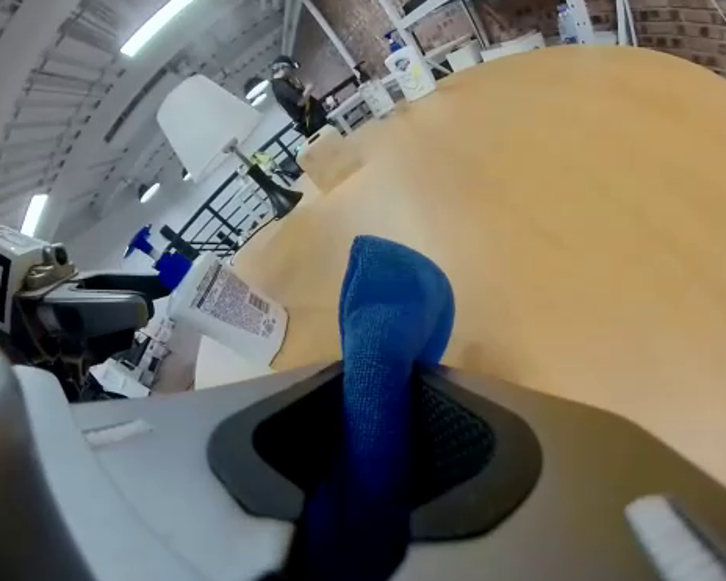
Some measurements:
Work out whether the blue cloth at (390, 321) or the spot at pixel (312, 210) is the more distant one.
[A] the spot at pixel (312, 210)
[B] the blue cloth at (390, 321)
A
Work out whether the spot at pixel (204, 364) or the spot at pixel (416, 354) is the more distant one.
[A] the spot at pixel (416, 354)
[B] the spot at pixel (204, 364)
B
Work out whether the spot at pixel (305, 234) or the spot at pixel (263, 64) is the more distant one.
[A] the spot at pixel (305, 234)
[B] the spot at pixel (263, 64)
B
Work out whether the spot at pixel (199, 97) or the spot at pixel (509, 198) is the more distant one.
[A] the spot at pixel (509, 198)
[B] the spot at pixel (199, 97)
B
